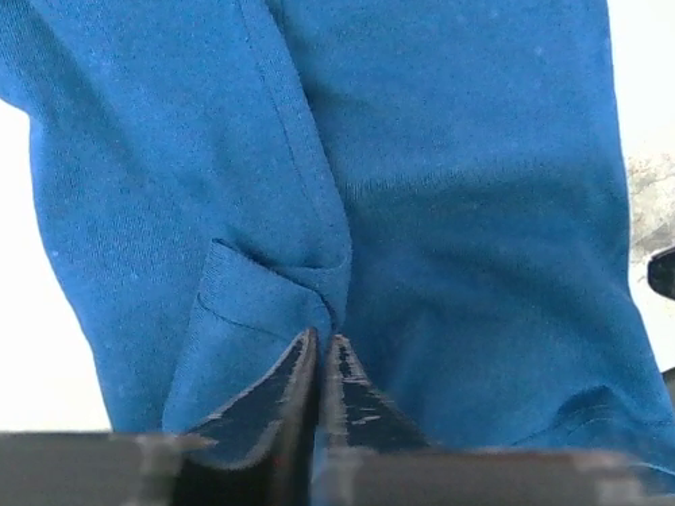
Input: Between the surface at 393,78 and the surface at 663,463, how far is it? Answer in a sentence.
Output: The actual distance between the surface at 663,463 and the surface at 393,78 is close to 16.4 cm.
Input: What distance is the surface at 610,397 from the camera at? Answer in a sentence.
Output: The surface at 610,397 sits 19.7 cm from the camera.
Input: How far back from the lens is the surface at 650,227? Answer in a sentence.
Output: In this image, the depth of the surface at 650,227 is roughly 20.7 cm.
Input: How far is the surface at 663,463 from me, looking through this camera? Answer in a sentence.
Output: In camera coordinates, the surface at 663,463 has a depth of 18.1 cm.
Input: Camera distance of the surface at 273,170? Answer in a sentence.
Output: Measured from the camera, the surface at 273,170 is 16.4 cm away.
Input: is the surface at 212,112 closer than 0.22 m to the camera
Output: yes
